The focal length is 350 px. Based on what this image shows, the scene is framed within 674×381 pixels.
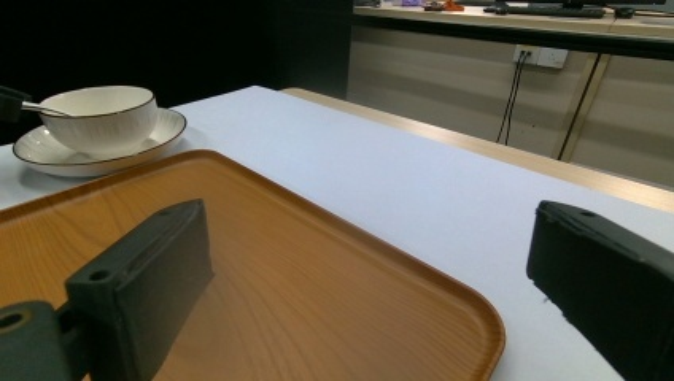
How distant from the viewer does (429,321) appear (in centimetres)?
22.0

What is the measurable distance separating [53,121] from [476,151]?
50.3cm

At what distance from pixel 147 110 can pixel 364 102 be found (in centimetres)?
152.0

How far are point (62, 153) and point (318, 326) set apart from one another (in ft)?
1.27

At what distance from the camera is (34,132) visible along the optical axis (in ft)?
1.34

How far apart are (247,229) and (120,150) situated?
19.8 cm

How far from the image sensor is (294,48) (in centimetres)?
106.2

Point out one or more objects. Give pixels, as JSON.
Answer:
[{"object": "bowl", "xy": [99, 115]}]

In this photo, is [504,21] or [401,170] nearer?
[401,170]

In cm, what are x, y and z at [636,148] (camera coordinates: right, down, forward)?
(103.3, -14.3, 118.0)

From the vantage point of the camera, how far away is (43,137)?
1.353 ft

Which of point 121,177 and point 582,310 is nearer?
point 582,310

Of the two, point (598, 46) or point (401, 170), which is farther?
point (598, 46)

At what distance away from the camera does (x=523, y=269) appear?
265 mm

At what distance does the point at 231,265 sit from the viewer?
10.27 inches

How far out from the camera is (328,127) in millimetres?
510

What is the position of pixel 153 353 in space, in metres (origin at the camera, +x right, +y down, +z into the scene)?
(-0.035, 0.031, 0.065)

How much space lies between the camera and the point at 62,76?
645mm
